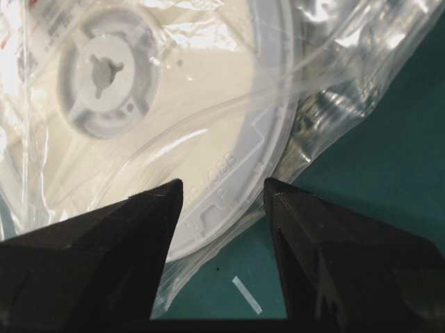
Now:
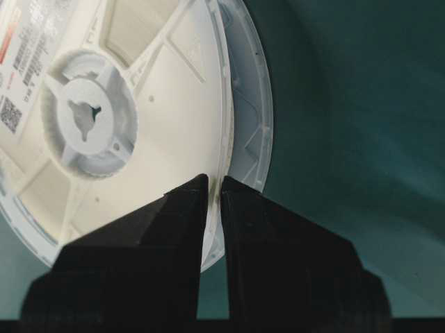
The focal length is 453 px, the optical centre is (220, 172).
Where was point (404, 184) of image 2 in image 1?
out of view
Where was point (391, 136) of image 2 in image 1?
out of view
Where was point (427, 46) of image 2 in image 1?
out of view
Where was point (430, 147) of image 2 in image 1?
out of view
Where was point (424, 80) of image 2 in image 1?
out of view
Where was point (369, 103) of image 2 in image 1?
out of view
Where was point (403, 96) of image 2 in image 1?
out of view
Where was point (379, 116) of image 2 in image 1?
out of view
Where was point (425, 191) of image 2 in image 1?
out of view
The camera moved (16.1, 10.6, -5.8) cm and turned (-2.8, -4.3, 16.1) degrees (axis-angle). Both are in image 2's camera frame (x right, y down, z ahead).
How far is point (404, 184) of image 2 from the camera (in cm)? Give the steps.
Same point in image 1: out of view, so can't triangulate
Depth ~ 15.0 cm
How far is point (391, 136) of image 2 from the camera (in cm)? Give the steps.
Same point in image 1: out of view, so can't triangulate
Depth ~ 14.9 cm
